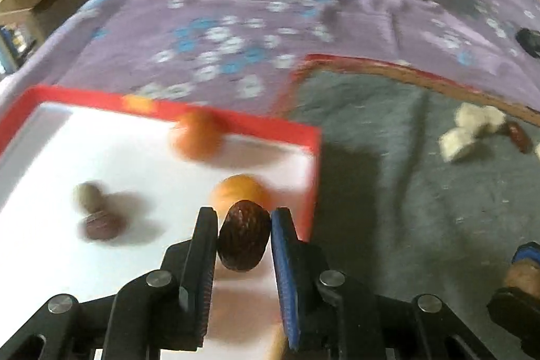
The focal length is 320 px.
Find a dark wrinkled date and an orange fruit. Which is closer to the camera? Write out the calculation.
Dark wrinkled date: at (244, 231), depth: about 11.7 cm
Orange fruit: at (241, 186), depth: about 18.0 cm
Depths: 11.7 < 18.0
Answer: dark wrinkled date
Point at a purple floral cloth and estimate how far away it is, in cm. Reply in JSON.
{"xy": [192, 25], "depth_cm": 34.3}
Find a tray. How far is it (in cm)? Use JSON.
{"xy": [2, 245], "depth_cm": 18.2}
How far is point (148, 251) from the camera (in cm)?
18.3
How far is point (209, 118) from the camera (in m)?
0.21
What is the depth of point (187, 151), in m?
0.21
